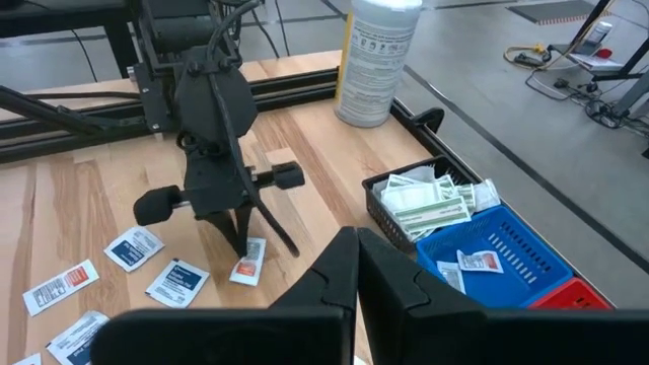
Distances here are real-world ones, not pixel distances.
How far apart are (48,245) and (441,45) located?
3.274 m

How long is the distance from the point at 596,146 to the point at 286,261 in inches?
103.46

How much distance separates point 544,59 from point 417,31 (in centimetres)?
115.0

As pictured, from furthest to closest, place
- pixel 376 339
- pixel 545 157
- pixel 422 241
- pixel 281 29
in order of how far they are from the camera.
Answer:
pixel 281 29, pixel 545 157, pixel 422 241, pixel 376 339

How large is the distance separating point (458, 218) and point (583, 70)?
11.363ft

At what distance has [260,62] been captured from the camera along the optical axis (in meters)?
0.732

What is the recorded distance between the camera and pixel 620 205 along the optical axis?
1.841 metres

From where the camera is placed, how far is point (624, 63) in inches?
106.85

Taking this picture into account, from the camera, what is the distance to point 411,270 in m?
0.075

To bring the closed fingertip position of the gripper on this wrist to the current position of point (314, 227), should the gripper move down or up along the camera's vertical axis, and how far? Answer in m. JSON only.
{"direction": "down", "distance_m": 0.041}

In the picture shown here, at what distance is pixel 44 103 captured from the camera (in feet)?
1.422

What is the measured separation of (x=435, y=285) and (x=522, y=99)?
2.946 metres

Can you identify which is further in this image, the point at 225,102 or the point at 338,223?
the point at 338,223

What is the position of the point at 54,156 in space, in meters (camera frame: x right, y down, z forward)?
(-0.393, -0.039, 0.476)

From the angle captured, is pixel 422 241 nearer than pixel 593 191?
Yes

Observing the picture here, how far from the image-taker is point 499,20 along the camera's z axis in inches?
140.48

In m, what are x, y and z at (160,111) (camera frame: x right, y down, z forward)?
(-0.265, -0.118, 0.531)

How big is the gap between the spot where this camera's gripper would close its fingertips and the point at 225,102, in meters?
0.202

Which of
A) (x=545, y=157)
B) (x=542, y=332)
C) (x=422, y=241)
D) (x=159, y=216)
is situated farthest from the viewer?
(x=545, y=157)

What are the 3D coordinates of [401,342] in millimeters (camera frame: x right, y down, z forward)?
(15, 30, 62)

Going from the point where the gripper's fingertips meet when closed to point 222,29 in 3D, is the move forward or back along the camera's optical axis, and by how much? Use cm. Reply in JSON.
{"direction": "forward", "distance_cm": 15.4}

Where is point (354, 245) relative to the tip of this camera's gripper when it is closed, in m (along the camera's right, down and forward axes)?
(-0.002, -0.002, -0.019)

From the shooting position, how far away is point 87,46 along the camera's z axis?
2.320 meters

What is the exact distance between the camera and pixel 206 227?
1.402 feet

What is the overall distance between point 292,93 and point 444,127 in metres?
1.761

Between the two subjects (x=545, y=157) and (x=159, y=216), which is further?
(x=545, y=157)

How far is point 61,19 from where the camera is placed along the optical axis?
2.245 ft
